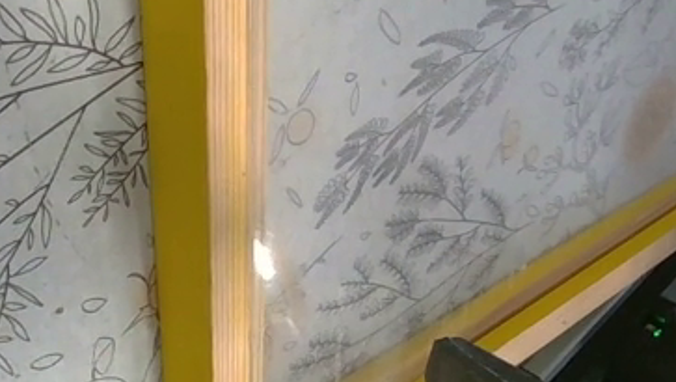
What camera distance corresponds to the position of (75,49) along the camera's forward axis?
0.14 metres

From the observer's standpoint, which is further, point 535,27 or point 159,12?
point 535,27

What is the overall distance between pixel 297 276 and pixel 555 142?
12.5 cm

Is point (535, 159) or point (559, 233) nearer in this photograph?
point (535, 159)

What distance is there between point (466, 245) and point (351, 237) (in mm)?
64

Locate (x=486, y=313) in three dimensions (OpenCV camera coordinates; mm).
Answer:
(51, 44, 294)

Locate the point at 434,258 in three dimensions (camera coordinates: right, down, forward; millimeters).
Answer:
(30, 22, 265)

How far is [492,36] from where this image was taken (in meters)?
0.24

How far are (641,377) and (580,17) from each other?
205mm

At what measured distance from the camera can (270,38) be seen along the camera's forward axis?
0.18 metres

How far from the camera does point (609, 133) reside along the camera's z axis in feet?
1.07

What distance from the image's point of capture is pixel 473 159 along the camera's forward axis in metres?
0.26

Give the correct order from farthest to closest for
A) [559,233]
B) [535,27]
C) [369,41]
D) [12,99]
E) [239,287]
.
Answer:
[559,233] > [535,27] > [369,41] > [239,287] > [12,99]

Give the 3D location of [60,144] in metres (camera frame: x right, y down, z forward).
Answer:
(-0.052, -0.009, 0.146)

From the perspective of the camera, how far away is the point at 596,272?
1.091ft

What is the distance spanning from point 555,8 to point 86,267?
0.17m

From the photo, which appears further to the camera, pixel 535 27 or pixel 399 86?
pixel 535 27

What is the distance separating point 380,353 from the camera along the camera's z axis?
262 mm

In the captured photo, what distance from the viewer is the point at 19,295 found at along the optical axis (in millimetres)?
150

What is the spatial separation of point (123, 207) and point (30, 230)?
0.02 metres

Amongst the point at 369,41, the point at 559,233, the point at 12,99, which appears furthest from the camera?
the point at 559,233

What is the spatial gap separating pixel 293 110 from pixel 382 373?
4.25 inches

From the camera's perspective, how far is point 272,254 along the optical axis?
0.668 feet
